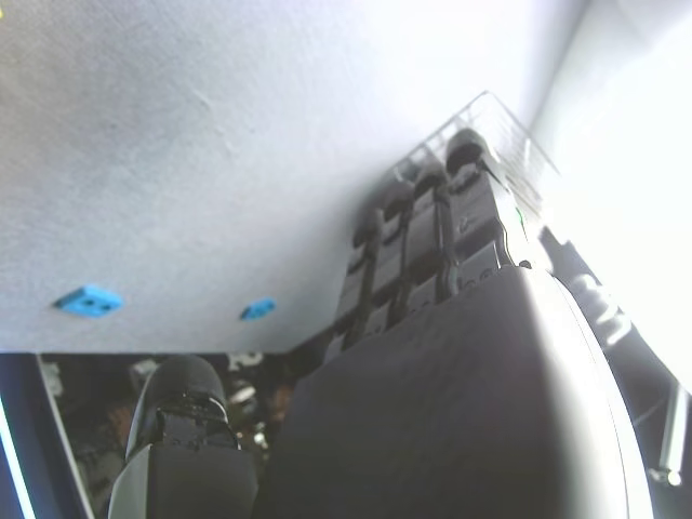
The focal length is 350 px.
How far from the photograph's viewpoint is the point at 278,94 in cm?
22.7

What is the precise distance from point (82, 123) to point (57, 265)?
0.410ft

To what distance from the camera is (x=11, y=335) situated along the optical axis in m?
0.283

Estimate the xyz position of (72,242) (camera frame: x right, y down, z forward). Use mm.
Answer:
(-201, -23, 238)

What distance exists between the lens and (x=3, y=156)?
0.551 ft

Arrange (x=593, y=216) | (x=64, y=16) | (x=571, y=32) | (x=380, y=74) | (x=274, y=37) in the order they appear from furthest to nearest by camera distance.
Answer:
(x=593, y=216) → (x=571, y=32) → (x=380, y=74) → (x=274, y=37) → (x=64, y=16)

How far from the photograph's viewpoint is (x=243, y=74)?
202 mm

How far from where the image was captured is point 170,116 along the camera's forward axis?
0.654ft

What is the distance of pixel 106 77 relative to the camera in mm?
164

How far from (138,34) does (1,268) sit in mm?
182

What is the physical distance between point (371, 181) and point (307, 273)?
0.610 ft

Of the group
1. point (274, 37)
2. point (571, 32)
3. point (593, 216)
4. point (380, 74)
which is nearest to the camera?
point (274, 37)

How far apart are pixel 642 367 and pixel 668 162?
0.429 meters

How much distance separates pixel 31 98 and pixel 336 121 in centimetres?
18.1

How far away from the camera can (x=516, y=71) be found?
0.356 meters

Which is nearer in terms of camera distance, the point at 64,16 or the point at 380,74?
the point at 64,16

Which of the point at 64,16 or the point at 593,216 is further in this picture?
the point at 593,216

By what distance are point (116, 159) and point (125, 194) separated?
0.099ft

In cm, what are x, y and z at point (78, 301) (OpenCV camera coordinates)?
(-23.6, 2.0, 28.6)

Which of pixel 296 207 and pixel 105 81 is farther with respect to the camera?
pixel 296 207

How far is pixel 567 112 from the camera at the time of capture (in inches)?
17.09

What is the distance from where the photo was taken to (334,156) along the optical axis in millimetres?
314

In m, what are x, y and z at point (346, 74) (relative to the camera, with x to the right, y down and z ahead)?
(-0.016, -0.138, 0.243)
